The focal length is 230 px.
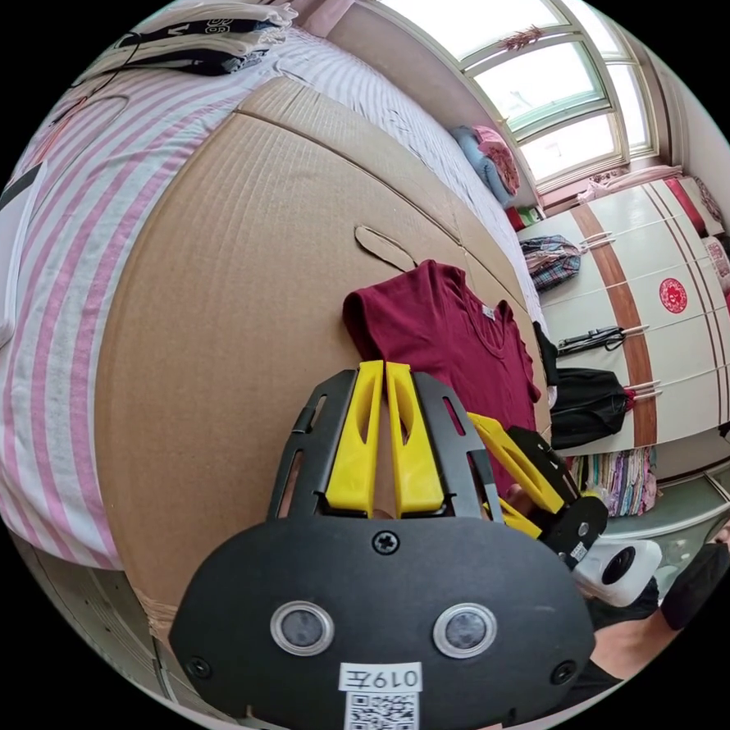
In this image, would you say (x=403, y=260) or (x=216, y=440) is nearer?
(x=216, y=440)

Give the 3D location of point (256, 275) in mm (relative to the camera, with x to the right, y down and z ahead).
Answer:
(-99, -81, 187)

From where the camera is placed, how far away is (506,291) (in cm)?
79.5

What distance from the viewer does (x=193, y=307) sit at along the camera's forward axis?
0.489ft

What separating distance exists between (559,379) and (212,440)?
279.2 centimetres

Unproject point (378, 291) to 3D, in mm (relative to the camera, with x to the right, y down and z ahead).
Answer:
(16, -91, 277)

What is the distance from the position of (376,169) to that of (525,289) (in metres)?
1.451

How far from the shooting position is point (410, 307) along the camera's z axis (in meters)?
0.315

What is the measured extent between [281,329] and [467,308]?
1.266 feet

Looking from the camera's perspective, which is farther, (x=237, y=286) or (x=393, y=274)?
(x=393, y=274)

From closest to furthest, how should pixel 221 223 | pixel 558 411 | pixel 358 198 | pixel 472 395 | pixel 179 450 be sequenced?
pixel 179 450
pixel 221 223
pixel 358 198
pixel 472 395
pixel 558 411

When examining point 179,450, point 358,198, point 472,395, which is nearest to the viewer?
point 179,450

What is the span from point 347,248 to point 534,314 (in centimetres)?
163.9

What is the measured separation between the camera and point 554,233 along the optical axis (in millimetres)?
2015

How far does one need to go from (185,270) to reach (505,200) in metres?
2.744

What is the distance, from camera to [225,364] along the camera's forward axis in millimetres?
158

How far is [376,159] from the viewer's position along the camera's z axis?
379 millimetres

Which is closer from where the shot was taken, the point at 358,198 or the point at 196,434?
the point at 196,434

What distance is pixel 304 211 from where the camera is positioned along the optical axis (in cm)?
23.7

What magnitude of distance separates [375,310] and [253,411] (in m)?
0.159

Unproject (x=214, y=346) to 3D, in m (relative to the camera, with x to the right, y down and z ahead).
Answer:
(-0.115, -0.014, 0.155)

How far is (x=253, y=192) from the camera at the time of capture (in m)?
0.197

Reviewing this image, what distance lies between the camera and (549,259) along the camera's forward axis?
6.331ft
